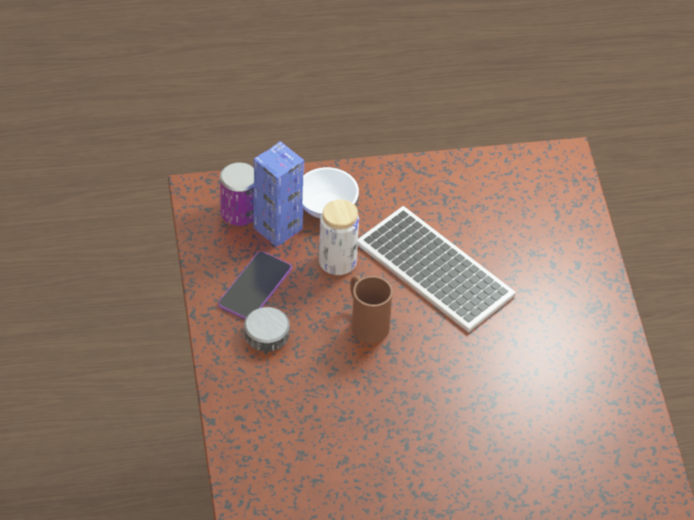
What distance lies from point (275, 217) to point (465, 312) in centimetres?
40.5

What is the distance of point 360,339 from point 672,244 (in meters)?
1.496

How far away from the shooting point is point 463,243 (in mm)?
4458

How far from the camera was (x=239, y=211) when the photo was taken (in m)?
4.430

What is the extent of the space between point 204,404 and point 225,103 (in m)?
1.763

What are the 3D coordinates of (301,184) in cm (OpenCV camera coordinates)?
(-8.6, -14.4, 436.2)

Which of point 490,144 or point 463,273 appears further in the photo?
point 490,144

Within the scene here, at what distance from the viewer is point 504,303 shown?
435.9cm

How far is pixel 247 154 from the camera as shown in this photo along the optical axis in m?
5.711

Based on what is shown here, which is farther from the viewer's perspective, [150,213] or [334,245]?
[150,213]

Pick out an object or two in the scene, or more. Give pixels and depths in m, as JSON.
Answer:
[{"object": "keyboard", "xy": [436, 269], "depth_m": 4.392}, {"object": "box", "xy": [278, 193], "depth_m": 4.320}]

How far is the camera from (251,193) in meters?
4.404

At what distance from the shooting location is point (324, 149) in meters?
5.731

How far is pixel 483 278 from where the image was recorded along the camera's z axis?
4383mm

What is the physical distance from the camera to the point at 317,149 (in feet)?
18.796

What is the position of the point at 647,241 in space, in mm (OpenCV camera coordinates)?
(731, -45, 5567)

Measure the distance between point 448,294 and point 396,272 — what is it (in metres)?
0.112
